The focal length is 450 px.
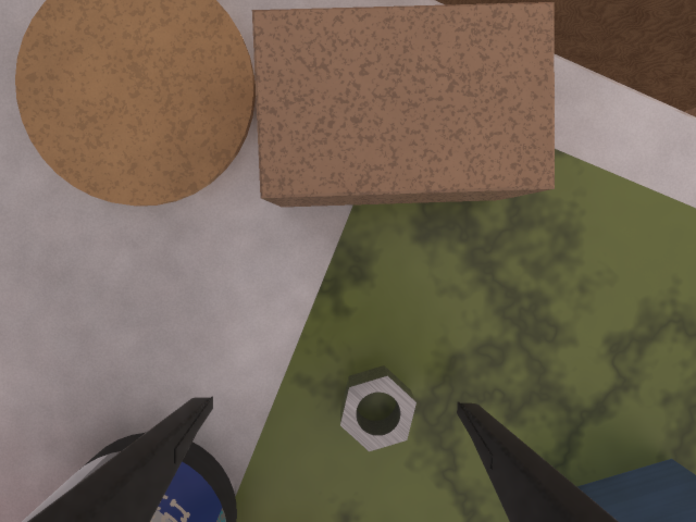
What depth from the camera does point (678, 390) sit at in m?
0.184

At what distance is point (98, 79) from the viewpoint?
0.169 metres

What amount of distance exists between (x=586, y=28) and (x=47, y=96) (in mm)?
637

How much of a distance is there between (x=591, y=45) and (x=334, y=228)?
2.020ft

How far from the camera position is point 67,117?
170 mm

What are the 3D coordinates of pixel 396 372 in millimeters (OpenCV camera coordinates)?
(19, 45, 181)

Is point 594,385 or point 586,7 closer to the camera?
point 594,385

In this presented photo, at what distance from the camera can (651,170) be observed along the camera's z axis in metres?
0.178

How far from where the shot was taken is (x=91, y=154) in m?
0.171

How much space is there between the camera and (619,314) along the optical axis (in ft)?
0.595

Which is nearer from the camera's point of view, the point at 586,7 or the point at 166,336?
the point at 166,336

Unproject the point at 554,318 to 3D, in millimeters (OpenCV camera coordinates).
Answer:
(82, 23, 181)

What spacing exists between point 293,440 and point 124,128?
0.451 ft

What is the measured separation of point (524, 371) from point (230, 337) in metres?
0.119

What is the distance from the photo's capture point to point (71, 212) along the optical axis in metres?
0.176

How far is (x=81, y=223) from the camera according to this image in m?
0.176

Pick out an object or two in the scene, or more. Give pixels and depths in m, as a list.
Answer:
- nut (380,427): 0.175 m
- box (405,103): 0.127 m
- coaster (135,95): 0.170 m
